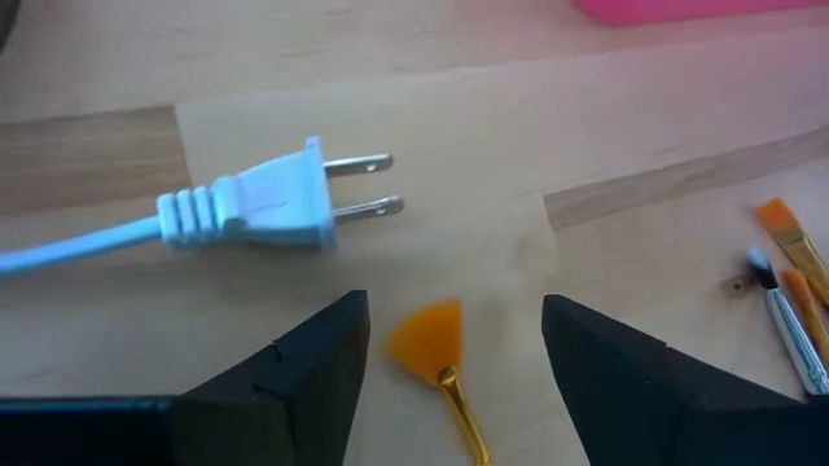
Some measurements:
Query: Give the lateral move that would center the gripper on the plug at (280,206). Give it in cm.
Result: Looks like 3.8 centimeters left.
